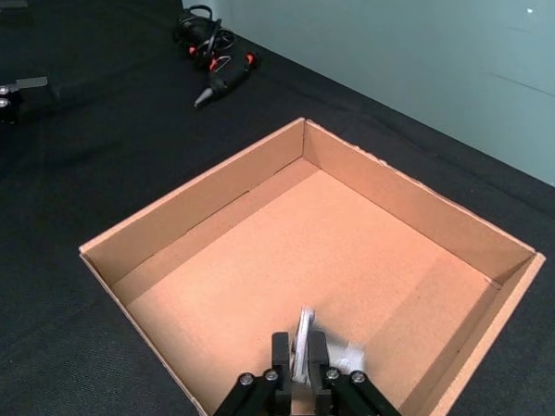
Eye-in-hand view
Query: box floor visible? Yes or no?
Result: Yes.
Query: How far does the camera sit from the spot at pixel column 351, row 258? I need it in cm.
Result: Around 26.1 centimetres.
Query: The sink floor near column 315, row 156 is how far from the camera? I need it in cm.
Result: Not visible.
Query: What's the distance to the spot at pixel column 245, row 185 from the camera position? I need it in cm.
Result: Around 29.6 centimetres.
